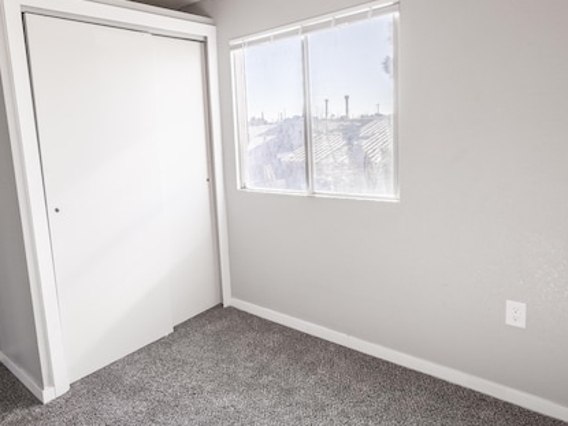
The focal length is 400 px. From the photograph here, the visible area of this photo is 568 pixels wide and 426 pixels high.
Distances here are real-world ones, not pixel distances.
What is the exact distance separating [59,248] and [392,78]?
6.53ft

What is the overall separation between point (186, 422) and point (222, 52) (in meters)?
2.30

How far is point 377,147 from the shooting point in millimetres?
2309

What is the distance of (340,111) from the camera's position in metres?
2.40

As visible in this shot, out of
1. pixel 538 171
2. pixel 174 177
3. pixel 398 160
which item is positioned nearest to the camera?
pixel 538 171

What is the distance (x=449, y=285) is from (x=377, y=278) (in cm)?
38

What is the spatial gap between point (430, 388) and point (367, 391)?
32 centimetres

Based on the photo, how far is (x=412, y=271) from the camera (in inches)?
90.7

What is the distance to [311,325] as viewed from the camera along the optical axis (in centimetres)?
277

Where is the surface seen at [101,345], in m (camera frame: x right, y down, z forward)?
(-1.08, 0.78, 2.34)

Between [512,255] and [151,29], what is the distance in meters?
2.34

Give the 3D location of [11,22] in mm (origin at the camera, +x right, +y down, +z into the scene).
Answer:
(-1294, -905, 1718)

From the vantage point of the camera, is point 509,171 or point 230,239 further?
point 230,239

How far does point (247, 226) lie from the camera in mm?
2975

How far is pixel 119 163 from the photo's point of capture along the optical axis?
231 centimetres

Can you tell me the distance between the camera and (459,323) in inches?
87.4

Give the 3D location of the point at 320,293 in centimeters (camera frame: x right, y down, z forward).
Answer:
(22, 51, 269)

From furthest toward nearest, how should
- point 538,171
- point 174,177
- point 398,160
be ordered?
point 174,177 → point 398,160 → point 538,171

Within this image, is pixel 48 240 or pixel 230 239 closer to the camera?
pixel 48 240

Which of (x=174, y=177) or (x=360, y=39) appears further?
(x=174, y=177)

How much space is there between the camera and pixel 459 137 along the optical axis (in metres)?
2.04

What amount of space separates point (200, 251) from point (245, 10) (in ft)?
5.66

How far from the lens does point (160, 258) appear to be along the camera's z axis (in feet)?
8.69
